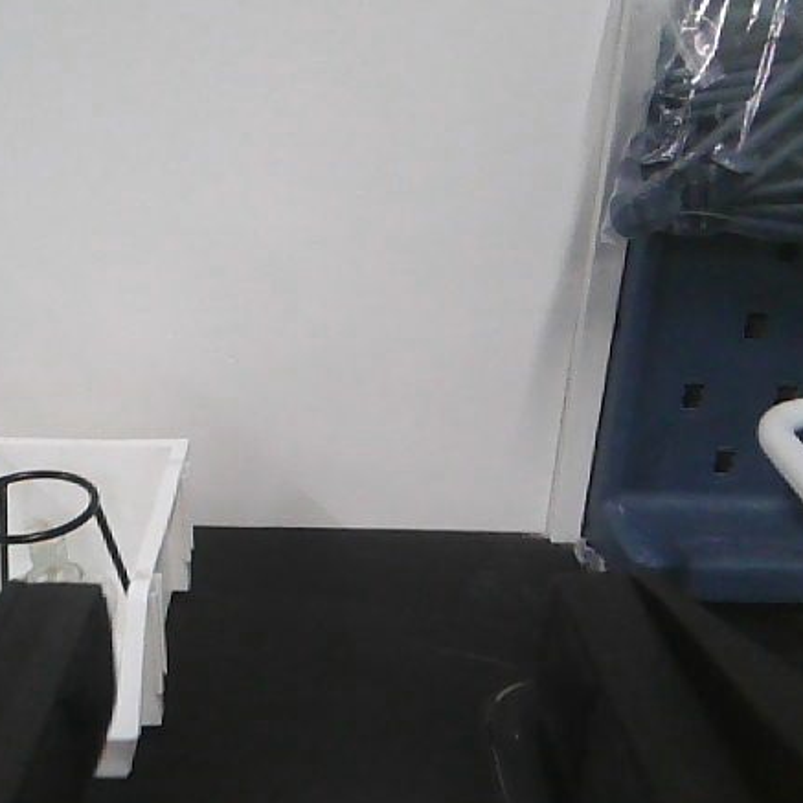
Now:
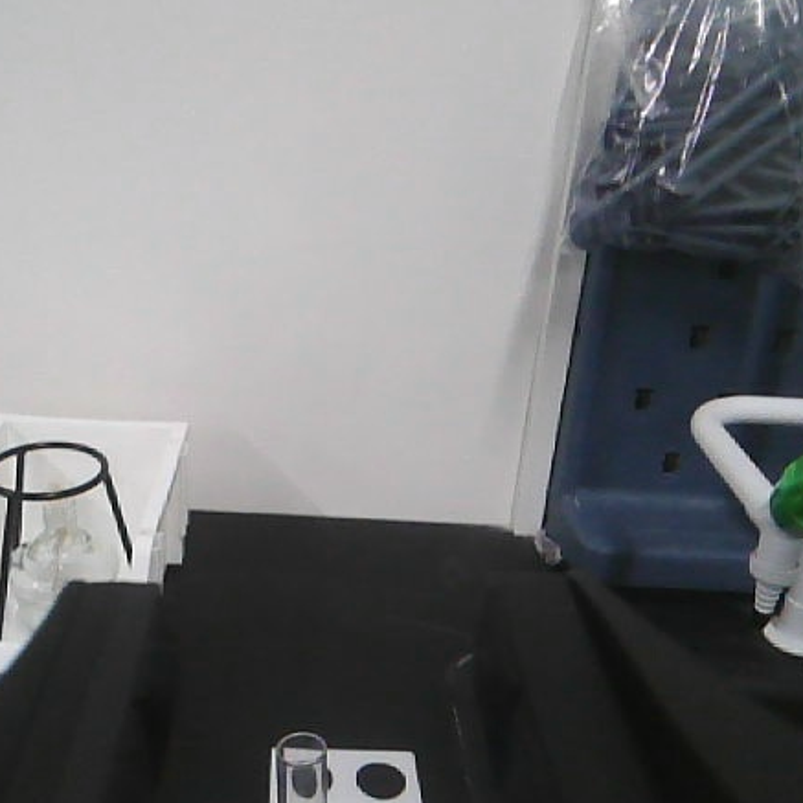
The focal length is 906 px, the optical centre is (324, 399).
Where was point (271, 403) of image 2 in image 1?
[281, 410]
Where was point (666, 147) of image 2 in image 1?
[722, 119]
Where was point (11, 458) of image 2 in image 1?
out of view
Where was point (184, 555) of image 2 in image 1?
[190, 581]
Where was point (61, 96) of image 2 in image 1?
[36, 80]
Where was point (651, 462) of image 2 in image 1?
[702, 462]
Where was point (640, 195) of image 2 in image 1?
[693, 175]
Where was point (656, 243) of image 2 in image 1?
[712, 226]
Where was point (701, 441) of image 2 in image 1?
[769, 451]
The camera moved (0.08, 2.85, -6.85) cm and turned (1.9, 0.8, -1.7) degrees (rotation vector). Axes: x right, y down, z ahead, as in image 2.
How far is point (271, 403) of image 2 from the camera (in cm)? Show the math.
Same point in image 1: (281, 410)
Lens distortion: small
Corrected for the turn = (281, 410) rotated by (-1.9, -0.8, 1.7) degrees = (268, 439)
Disparity in y = 439 − 403 = 36 px
Pixels from centre = 439 − 399 = 40 px
Depth = (focal length × move down − pixels from centre × move ahead) ÷ disparity = (906 × 2.85 − 40 × (-6.85)) ÷ 36 = (2582.1 − (-274)) ÷ 36 = 2856.1 ÷ 36 = 79.3 cm
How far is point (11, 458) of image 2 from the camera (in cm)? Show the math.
Same point in image 1: out of view, so can't triangulate
Estimated depth ≈ 64.0 cm
